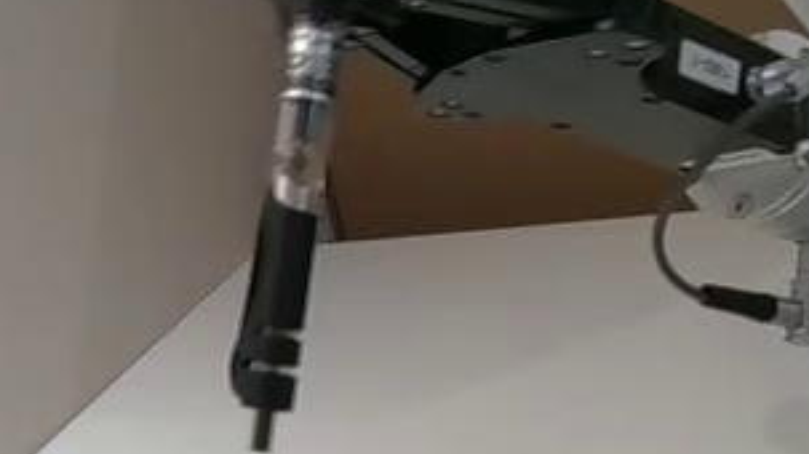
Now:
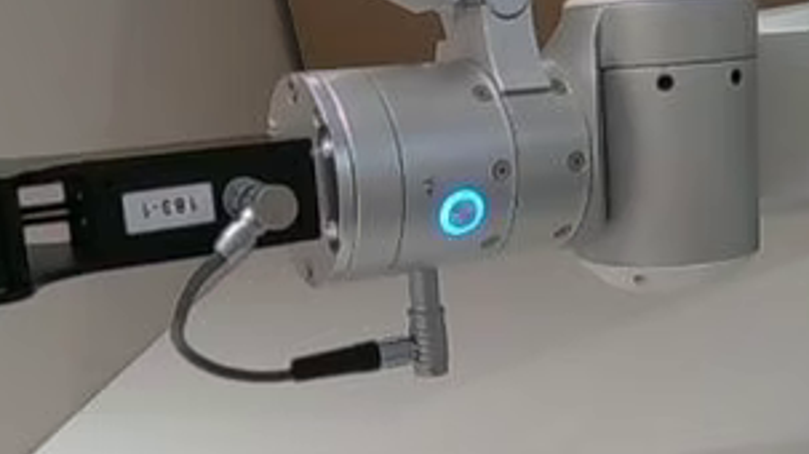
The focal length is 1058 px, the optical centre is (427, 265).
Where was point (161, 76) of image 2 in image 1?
[160, 77]
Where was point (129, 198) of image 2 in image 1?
moved
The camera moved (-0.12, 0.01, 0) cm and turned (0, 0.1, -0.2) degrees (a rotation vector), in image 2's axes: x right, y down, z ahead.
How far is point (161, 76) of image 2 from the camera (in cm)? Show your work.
Match in image 1: (160, 77)
Lens distortion: small
With the camera's turn undone = (160, 77) rotated by (0, -0.1, 0.2) degrees = (159, 76)
Parallax in x = 159 - 161 = -2 px, too small to triangulate
Depth by eye ≈ 76.6 cm
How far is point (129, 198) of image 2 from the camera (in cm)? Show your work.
Match in image 1: it moved, so can't triangulate
Depth by eye ≈ 23.5 cm
